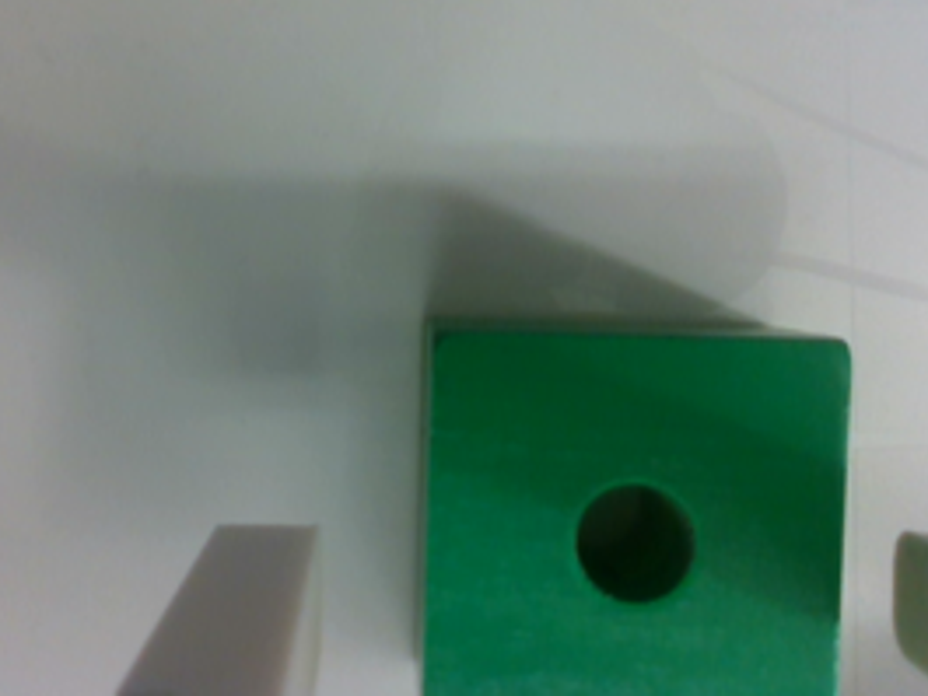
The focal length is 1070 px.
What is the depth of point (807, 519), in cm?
15.3
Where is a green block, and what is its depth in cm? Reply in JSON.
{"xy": [604, 533], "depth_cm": 17.7}
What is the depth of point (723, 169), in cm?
18.2
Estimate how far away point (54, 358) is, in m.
0.18
